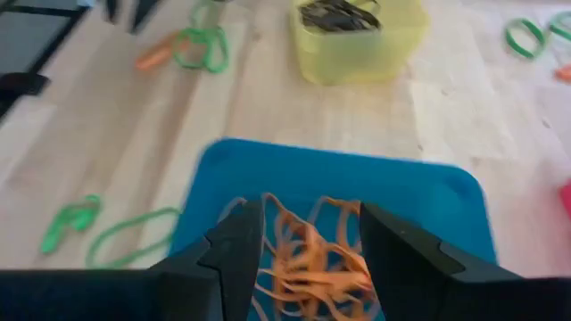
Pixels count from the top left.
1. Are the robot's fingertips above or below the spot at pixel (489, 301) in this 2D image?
above
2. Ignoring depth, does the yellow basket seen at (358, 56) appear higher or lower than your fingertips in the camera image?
higher
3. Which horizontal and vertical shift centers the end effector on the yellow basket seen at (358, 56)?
60 mm right and 53 mm up
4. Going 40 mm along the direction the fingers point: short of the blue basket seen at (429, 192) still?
yep
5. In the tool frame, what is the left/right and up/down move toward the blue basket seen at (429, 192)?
90 mm right and 36 mm down
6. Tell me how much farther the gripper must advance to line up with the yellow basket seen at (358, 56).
211 mm
